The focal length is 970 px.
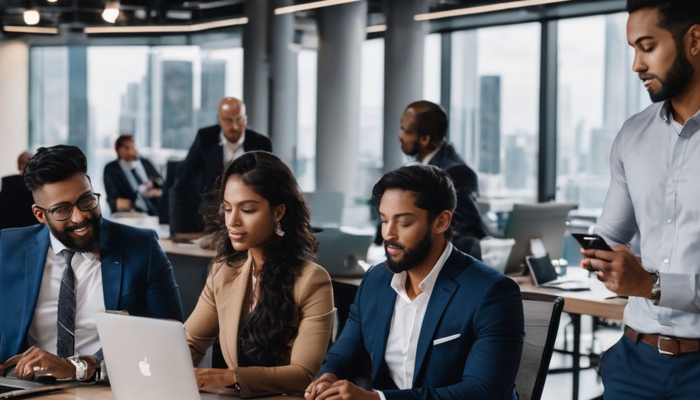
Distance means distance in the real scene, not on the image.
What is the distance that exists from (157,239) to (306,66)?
7708 mm

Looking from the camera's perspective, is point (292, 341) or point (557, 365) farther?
point (557, 365)

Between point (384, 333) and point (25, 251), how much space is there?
128 cm

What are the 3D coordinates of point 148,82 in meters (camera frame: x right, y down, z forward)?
(-3.05, -1.78, 14.73)

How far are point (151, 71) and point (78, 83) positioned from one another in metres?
1.46

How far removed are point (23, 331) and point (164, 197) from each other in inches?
187

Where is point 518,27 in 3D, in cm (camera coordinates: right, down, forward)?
(185, -189, 1067)

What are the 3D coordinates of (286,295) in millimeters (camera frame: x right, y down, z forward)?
(-197, 294, 3005)

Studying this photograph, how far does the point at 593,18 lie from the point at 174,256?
226 inches

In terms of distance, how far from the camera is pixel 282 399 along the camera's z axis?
2.71 m

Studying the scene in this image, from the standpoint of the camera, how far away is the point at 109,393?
2.75 metres

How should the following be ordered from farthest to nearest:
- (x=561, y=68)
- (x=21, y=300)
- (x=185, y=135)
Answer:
(x=185, y=135)
(x=561, y=68)
(x=21, y=300)

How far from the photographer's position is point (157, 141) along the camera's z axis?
14654 millimetres

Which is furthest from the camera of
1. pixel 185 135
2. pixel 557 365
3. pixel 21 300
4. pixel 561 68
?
pixel 185 135

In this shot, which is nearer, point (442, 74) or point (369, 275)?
point (369, 275)

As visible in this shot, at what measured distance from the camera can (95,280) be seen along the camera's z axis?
3.24 metres

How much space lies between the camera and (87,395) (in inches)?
107

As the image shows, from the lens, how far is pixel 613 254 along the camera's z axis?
86.2 inches

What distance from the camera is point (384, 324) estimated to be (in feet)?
9.03

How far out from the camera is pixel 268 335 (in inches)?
117

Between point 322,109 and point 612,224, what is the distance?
7962mm

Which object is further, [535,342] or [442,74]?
[442,74]

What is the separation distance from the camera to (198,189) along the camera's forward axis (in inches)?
264
